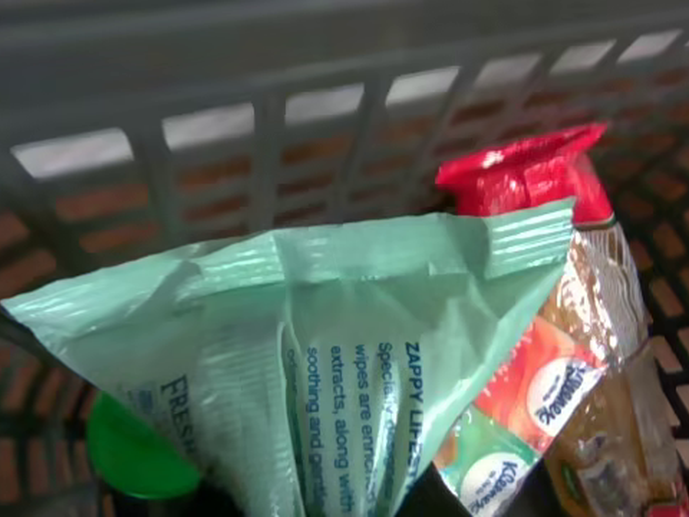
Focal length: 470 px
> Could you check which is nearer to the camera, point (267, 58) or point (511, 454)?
Point (267, 58).
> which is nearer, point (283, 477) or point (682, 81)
Point (283, 477).
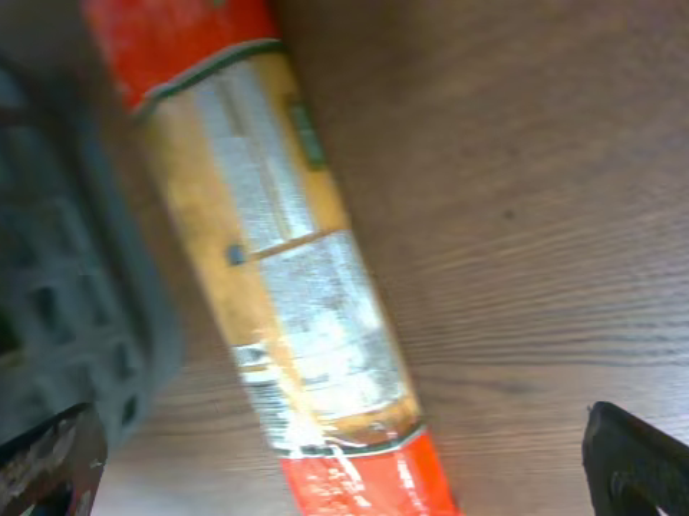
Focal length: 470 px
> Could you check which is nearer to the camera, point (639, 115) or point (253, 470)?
Point (639, 115).
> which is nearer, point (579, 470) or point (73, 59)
Point (579, 470).
